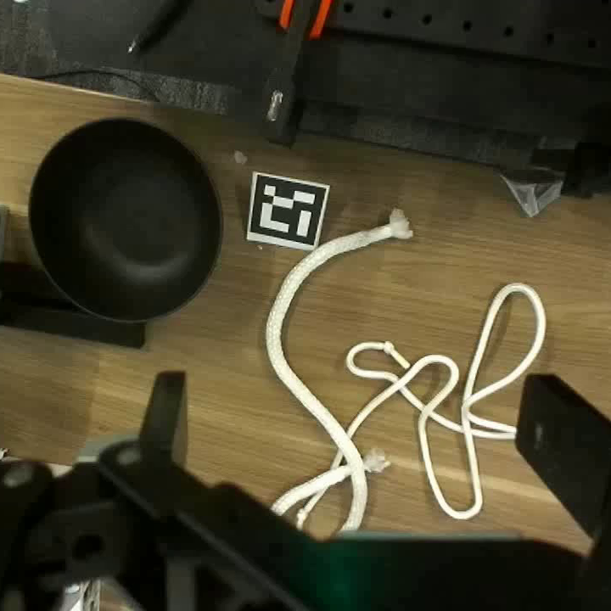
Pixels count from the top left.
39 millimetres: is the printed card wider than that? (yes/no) yes
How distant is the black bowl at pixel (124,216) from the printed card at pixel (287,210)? 154 millimetres or so.
